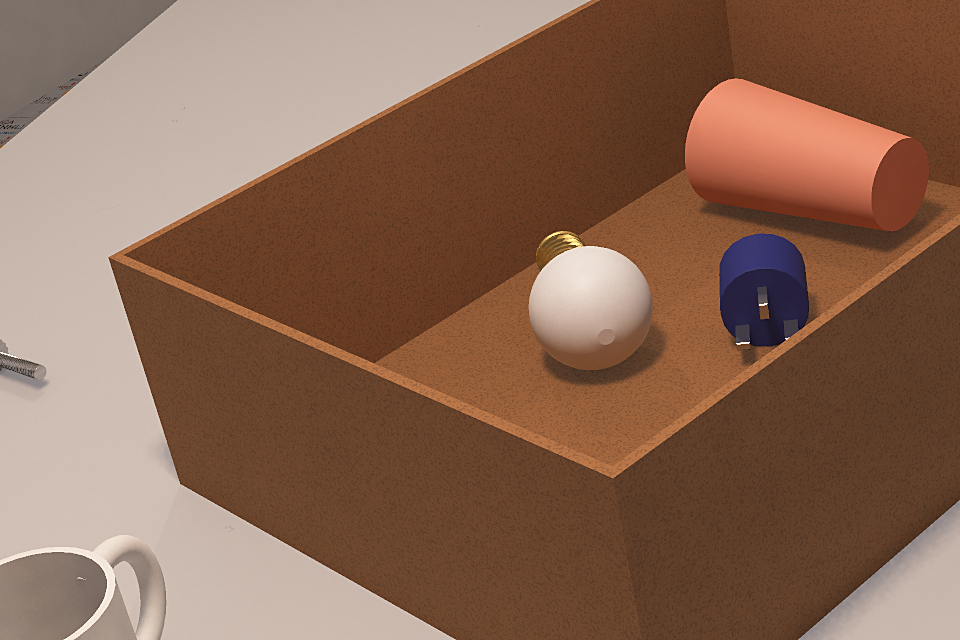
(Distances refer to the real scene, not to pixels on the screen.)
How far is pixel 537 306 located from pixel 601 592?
0.243 m

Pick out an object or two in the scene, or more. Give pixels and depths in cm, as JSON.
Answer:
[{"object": "cup", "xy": [802, 159], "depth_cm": 92.7}, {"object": "bulb", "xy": [588, 303], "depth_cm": 85.0}]

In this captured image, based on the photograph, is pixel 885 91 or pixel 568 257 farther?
pixel 885 91

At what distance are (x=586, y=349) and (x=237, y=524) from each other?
0.572ft

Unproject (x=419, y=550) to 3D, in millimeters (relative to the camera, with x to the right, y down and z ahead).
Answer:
(-23, 88, 726)

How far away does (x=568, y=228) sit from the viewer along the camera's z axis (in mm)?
997

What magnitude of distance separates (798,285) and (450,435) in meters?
0.251

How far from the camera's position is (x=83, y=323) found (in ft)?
3.369

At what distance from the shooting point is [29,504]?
0.879 m

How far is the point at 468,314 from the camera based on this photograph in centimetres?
95.3

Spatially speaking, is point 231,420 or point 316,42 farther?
point 316,42

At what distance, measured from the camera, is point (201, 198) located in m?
1.140

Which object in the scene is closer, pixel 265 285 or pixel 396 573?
pixel 396 573

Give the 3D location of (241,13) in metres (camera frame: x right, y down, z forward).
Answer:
(-0.178, -0.229, 1.414)

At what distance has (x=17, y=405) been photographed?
96.2cm

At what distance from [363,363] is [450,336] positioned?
243 mm

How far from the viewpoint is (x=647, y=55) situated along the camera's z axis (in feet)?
3.294

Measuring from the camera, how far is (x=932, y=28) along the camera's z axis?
939mm
